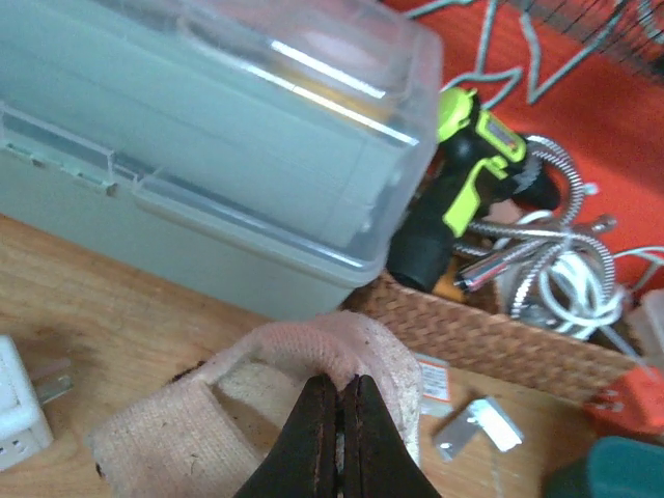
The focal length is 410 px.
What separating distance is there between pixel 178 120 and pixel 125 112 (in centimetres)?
3.3

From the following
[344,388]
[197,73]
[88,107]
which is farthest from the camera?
[88,107]

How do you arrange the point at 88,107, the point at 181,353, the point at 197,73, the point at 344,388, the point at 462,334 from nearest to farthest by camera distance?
the point at 344,388
the point at 197,73
the point at 88,107
the point at 181,353
the point at 462,334

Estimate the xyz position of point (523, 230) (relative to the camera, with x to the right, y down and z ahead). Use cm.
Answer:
(16.1, -2.0, 35.1)

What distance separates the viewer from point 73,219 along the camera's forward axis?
0.965 feet

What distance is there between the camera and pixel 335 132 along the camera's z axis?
0.733 feet

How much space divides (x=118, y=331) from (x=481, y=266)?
0.293 m

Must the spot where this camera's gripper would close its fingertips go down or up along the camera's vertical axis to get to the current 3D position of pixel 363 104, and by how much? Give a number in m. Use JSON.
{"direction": "up", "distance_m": 0.115}

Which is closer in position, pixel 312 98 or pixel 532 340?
pixel 312 98

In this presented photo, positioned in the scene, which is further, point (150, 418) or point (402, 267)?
point (402, 267)

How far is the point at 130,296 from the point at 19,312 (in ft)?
0.234

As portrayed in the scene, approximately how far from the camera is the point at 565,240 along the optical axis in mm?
348

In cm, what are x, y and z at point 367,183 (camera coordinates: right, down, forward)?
(1.7, -4.2, 24.1)

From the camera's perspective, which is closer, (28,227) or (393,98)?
(393,98)

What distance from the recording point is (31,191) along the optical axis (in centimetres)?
27.9

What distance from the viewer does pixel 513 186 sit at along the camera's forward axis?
1.296 ft

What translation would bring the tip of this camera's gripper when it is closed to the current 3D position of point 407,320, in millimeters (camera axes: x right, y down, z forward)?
(56, 21, 240)

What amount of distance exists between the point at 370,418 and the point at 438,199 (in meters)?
0.291

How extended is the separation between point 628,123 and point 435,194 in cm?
23.3

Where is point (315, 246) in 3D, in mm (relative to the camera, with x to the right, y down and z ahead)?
(-15, -5, 263)

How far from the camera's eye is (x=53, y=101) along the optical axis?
23.5 centimetres

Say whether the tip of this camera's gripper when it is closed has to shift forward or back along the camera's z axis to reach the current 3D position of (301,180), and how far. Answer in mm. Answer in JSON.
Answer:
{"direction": "forward", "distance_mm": 151}

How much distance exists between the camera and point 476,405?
0.358 meters

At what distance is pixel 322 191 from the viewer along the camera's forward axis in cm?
25.0

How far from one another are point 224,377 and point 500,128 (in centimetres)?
35.3

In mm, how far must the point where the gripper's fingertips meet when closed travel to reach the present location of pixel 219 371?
36

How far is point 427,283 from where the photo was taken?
1.033 feet
